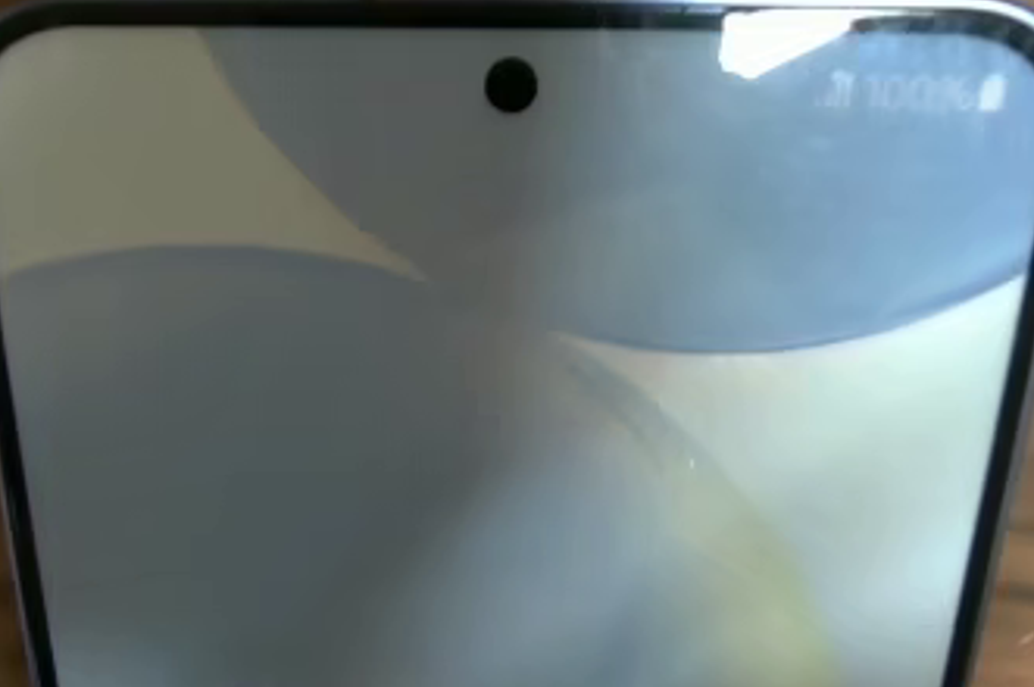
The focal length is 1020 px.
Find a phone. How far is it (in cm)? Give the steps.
Location: (510, 301)
Opposite edges: (7, 524), (998, 524)
Apparent size = 998 - 7 = 991 px
Actual size ~ 7.4 cm
Distance from the camera = focal length * actual size / apparent size = 1020 * 7.4 / 991 = 7.6 cm
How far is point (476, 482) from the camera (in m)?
0.075
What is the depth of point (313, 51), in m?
0.064
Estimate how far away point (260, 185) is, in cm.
6.7
